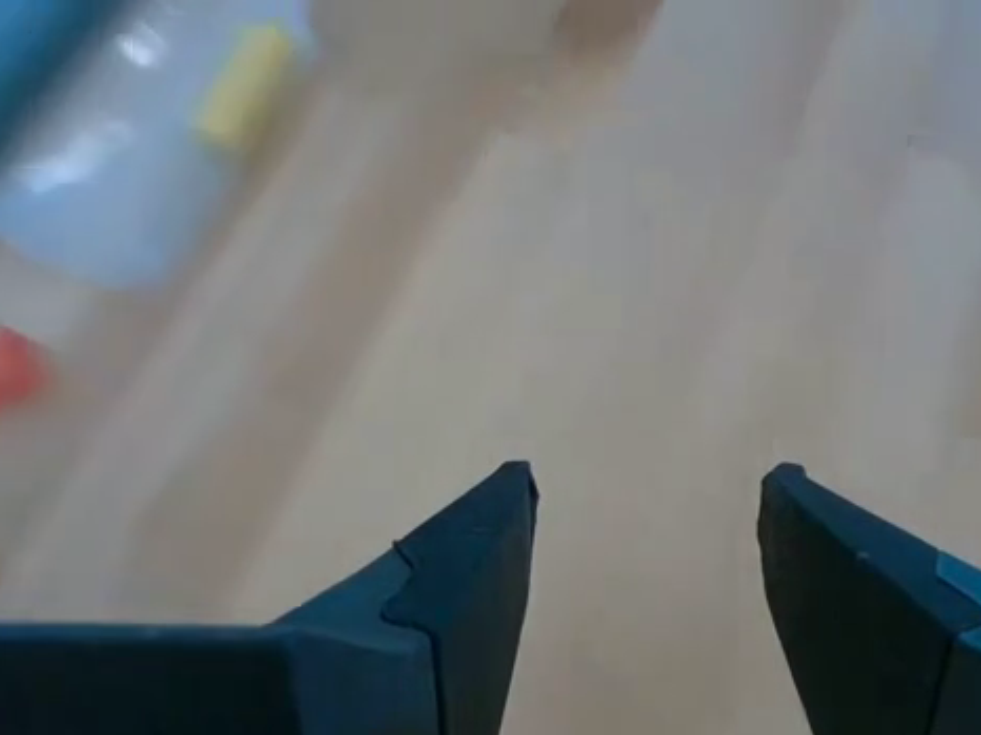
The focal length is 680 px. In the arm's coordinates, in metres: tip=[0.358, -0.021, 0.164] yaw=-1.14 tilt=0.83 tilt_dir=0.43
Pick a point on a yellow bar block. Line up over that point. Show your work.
Yellow bar block: pixel (241, 102)
Where the gripper would land: (605, 640)
Gap right in the image ≈ -0.178 m
Gap up in the image ≈ 0.249 m
Image right, in the arm's axes = (cos(yaw), sin(yaw)) = (cos(-1.14), sin(-1.14)) = (0.418, -0.909)
Image up, in the arm's axes = (-sin(yaw), cos(yaw)) = (0.909, 0.418)
Move = gap right × image right + gap up × image up = -0.178 × (0.418, -0.909) + 0.249 × (0.909, 0.418) = (0.152, 0.266) m
Target = tip + move = (0.358, -0.021) + (0.152, 0.266) = (0.510, 0.245) m
Length of the move = √(0.152² + 0.266²) = 0.306 m
Lined up before the move (within 0.02 m)? 0.306 ≥ 0.02, so no
